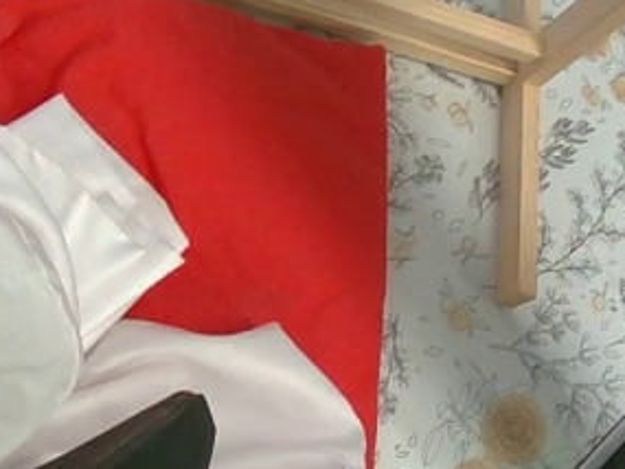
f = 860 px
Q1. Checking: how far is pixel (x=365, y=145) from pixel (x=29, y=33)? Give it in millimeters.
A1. 157

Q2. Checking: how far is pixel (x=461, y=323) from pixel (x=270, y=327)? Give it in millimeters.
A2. 127

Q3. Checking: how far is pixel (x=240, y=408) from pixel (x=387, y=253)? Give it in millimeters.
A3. 134

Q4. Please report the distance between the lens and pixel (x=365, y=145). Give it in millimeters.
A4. 437

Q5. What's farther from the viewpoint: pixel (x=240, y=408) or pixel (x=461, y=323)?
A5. pixel (x=461, y=323)

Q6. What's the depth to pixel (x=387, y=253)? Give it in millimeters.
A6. 441

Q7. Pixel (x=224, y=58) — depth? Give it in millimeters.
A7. 416

